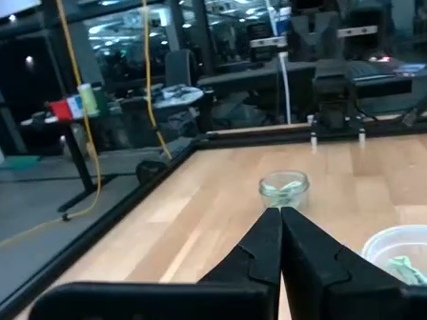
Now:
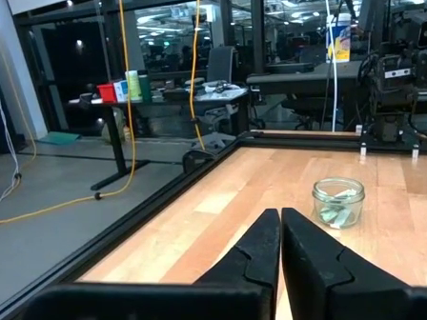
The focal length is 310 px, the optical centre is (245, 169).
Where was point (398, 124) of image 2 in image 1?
[343, 111]
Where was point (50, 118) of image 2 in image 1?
[5, 142]
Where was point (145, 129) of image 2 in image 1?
[110, 141]
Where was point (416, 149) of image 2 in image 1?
[362, 132]
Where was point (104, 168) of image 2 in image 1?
[69, 187]
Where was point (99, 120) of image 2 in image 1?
[62, 138]
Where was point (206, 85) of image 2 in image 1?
[164, 91]
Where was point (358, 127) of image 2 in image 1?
[310, 117]
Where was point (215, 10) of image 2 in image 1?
[168, 14]
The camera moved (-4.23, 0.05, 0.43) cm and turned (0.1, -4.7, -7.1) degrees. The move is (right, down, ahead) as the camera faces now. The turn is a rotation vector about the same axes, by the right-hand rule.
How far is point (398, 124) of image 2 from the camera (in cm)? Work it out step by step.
In image 1: (343, 111)
Lens distortion: small
With the camera's turn undone = (343, 111) rotated by (-0.1, 4.7, 7.1) degrees = (378, 124)
Disparity in x = 378 - 398 = -20 px
Pixels from centre = 378 - 245 = 133 px
Depth = (focal length * move right - pixels from centre * move ahead) / disparity = (310 * (-4.23) - 133 * 0.43) / (-20) = (-1311.3 - 57.19) / (-20) = -1368.49 / (-20) = 68.4 cm
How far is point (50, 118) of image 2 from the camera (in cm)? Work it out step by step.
In image 1: (5, 142)
Lens distortion: small
With the camera's turn undone = (5, 142) rotated by (-0.1, 4.7, 7.1) degrees = (48, 118)
Disparity in x = 48 - 50 = -2 px, too small to triangulate
Estimated depth ≈ 472.5 cm
